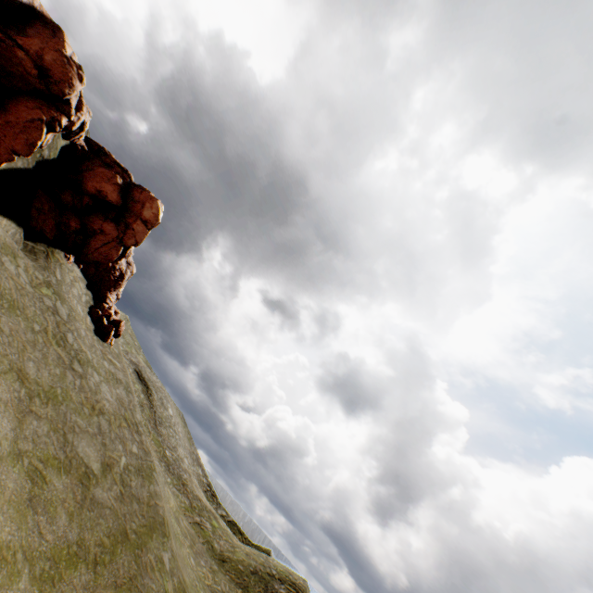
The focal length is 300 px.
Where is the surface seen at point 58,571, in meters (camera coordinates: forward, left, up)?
(9.78, 7.84, -9.06)

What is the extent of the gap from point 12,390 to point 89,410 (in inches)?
213

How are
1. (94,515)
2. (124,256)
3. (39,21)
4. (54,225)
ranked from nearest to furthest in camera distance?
(94,515), (39,21), (54,225), (124,256)

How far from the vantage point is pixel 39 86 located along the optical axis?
1474 centimetres

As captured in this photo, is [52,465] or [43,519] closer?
[43,519]

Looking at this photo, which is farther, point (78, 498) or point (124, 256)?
point (124, 256)

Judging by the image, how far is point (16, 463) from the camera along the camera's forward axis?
980 cm

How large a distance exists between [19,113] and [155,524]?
73.5 ft

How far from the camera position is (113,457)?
52.4ft

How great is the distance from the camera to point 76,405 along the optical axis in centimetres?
1483

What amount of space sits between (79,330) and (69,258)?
18.5ft

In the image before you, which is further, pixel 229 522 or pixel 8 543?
pixel 229 522

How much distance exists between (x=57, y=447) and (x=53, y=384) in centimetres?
299

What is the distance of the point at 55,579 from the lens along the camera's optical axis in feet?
31.1

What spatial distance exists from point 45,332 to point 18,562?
987 centimetres

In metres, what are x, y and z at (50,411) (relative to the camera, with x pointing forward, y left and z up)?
(12.82, 10.64, -4.99)

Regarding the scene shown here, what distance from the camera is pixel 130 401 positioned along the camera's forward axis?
2109 centimetres

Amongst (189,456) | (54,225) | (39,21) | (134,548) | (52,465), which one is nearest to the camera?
(52,465)

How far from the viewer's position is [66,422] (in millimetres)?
13531

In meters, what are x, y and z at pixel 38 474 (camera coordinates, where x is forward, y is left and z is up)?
(10.73, 9.34, -6.45)

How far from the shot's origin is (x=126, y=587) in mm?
12297

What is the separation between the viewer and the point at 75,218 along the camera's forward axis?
20.9m

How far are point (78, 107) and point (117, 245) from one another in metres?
9.39
